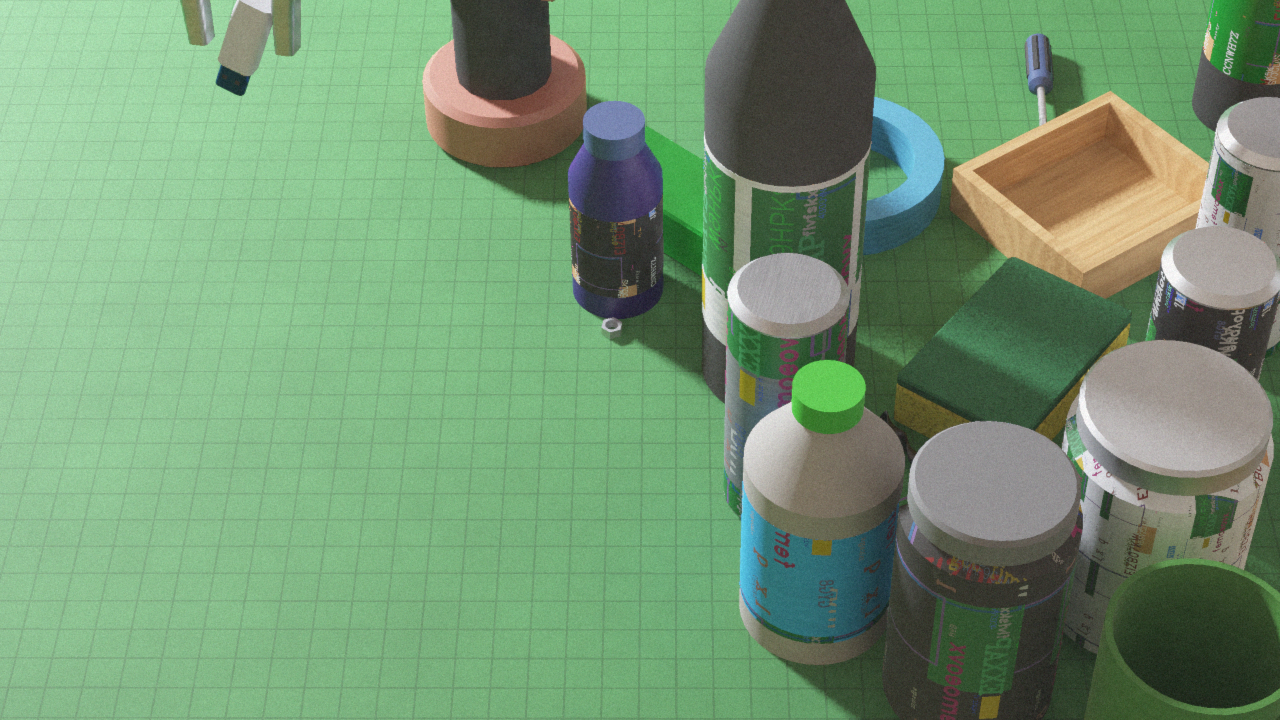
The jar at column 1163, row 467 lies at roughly 0.952 m from the camera.
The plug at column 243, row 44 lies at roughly 0.910 m from the camera.
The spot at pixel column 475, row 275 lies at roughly 1.224 m from the camera.
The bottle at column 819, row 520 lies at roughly 0.974 m from the camera.
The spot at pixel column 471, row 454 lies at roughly 1.134 m from the camera.
